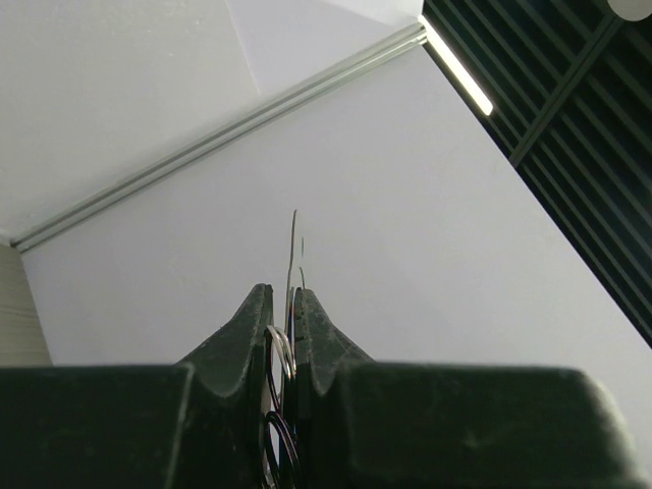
How far away does point (63, 300) sit from the point where this was shot in centimeters? Digits only.
81.8
camera to point (396, 170) distance pls
(in centimeters) Digits only.
85.8
Quick one: depth of point (95, 306) in centimeters? Digits only.
81.2
How far away does point (146, 92) sit from the point where this was shot in centimeters? Digits only.
70.1
Report the point-to-point distance between point (565, 194) and point (95, 306). (in centimeters) Digits only.
282.9
Where along the depth axis is point (177, 147), counting from the camera in centimeters? Digits only.
86.1
distance from camera to point (565, 194) in centimeters? Digits only.
284.3
please estimate depth for point (478, 23)
(in centimeters) Digits only.
283.0
